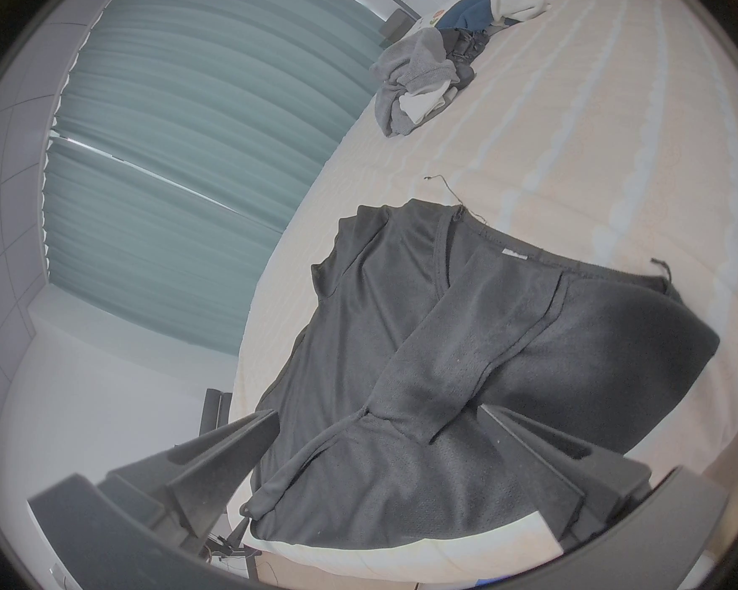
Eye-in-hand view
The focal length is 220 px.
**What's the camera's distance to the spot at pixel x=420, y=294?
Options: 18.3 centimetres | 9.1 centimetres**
18.3 centimetres

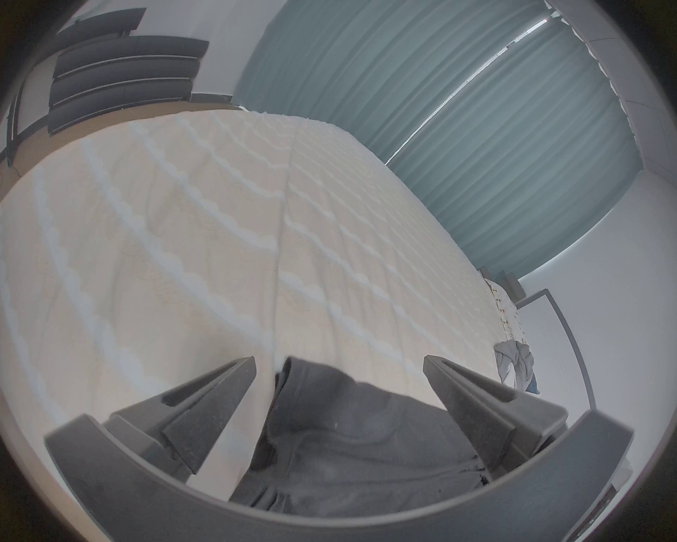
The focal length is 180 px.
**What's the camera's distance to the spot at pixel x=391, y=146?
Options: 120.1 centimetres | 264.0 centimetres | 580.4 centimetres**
120.1 centimetres

